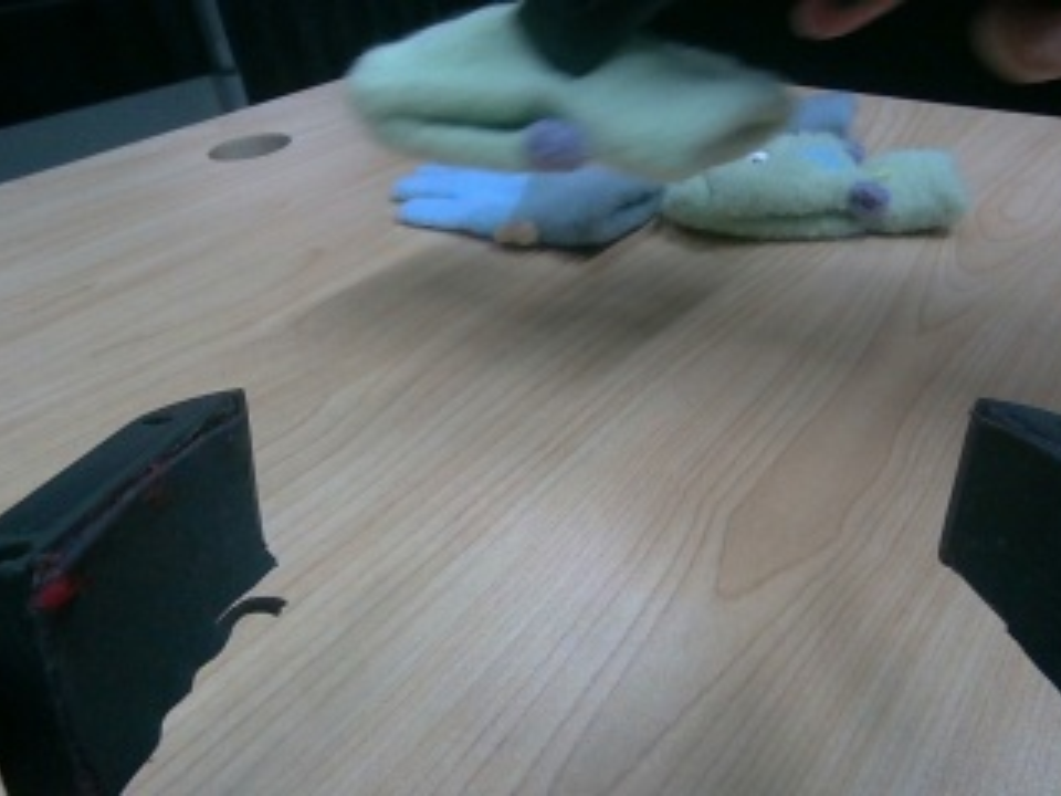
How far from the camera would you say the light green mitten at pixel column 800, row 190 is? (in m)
0.271 m.
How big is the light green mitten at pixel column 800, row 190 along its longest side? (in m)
0.113 m.
